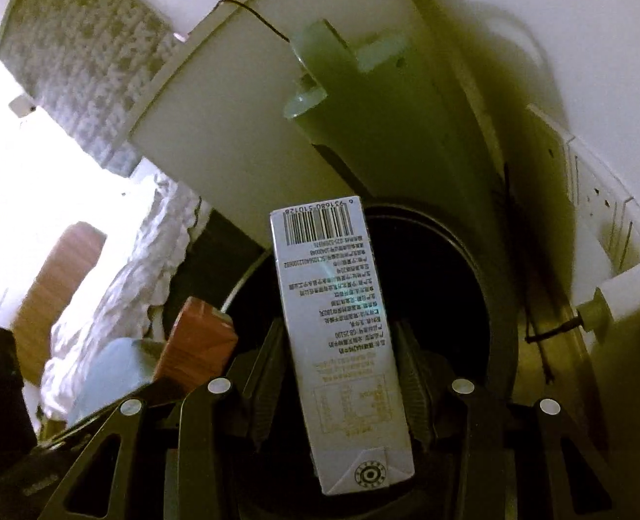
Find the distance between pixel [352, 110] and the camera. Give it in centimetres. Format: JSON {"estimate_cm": 26.6}
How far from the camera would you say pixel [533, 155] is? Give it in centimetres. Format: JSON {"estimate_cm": 31.7}
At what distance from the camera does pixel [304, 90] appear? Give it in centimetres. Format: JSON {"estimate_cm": 30.3}
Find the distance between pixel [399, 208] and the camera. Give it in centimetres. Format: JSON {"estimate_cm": 23.5}
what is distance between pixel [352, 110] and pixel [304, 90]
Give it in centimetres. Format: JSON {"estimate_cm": 7.6}
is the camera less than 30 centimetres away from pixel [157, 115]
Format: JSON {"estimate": false}
